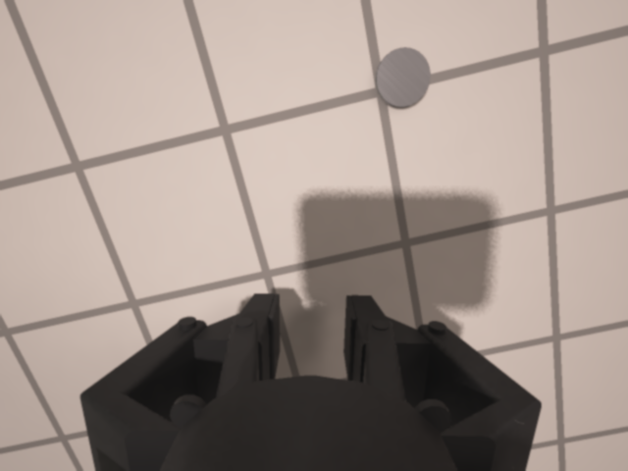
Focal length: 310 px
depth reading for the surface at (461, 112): 4 inches
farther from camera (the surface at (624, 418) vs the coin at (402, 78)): the surface at (624, 418)
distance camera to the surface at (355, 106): 4 inches
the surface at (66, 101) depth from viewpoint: 4 inches
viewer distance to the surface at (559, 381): 5 inches
